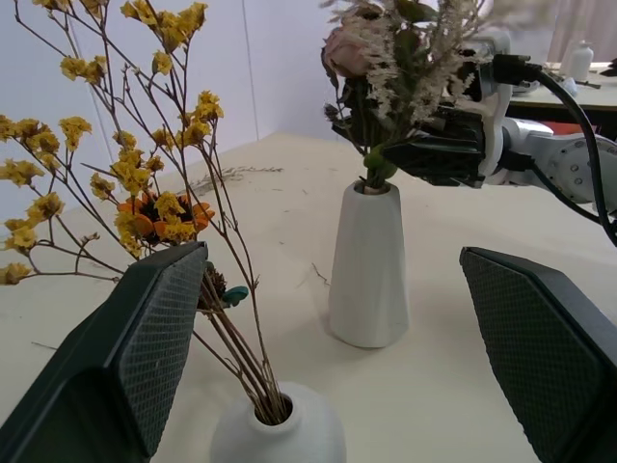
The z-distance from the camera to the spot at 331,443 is 19.0 centimeters.
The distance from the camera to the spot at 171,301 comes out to 7.7 centimeters.
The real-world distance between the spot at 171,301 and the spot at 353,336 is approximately 29.0 centimeters.
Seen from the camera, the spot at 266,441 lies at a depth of 18.6 centimeters.
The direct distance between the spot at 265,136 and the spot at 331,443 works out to 79.7 centimeters.
